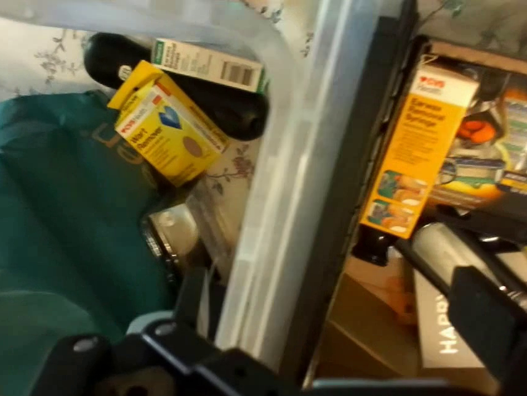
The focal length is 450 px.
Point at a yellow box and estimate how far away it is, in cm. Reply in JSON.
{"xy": [172, 133], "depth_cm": 44.8}
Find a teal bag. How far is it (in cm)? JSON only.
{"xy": [10, 244], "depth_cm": 29.4}
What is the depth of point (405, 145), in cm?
34.9
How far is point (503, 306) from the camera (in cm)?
12.8
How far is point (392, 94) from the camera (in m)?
0.326
